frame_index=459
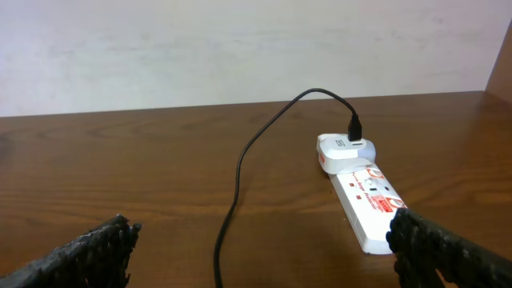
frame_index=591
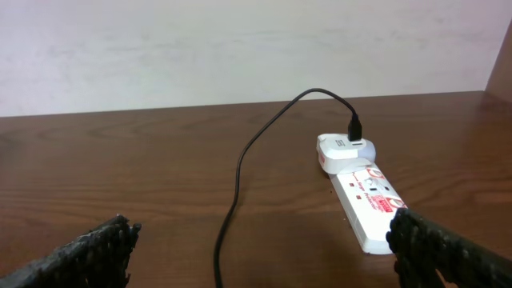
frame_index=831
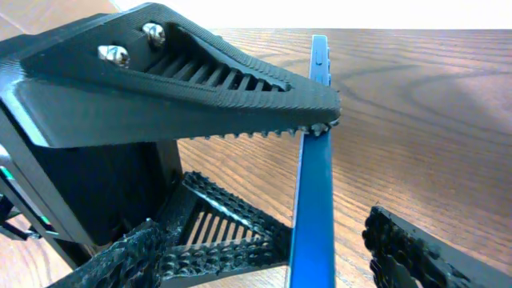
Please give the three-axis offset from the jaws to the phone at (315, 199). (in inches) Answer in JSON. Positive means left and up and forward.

{"left_in": -0.7, "up_in": 1.1, "forward_in": -0.6}

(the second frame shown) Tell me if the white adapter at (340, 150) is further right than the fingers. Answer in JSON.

{"value": true}

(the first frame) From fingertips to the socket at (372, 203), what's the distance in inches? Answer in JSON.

{"value_in": 9.3}

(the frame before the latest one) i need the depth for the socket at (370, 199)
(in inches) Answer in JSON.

{"value_in": 11.6}

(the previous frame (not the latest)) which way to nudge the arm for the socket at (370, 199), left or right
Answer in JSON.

{"value": "right"}

